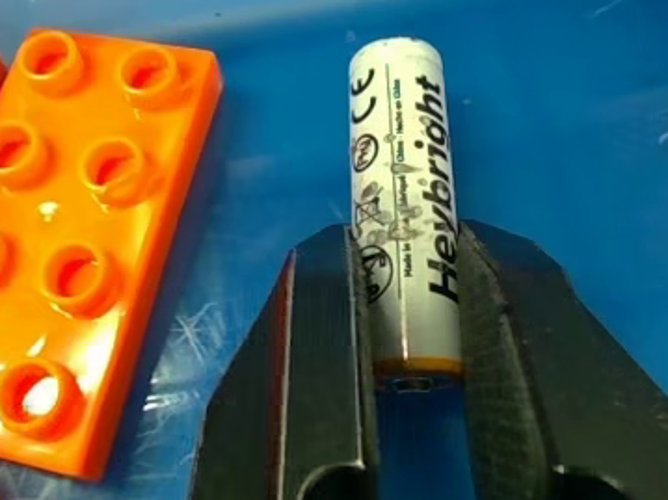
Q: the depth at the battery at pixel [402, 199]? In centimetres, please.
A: 9.7
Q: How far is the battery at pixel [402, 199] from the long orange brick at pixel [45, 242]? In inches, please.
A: 1.9
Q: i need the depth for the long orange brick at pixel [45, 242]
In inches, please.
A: 3.9
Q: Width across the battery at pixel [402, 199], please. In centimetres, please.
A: 1.4
